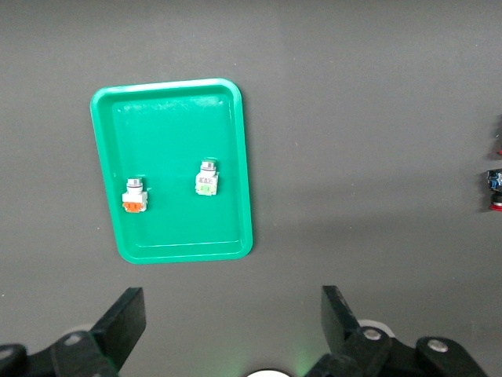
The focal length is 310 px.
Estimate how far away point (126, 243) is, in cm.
59.9
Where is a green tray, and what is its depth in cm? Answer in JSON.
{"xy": [155, 129], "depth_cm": 56.0}
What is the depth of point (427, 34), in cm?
51.0
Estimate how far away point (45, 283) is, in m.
0.65
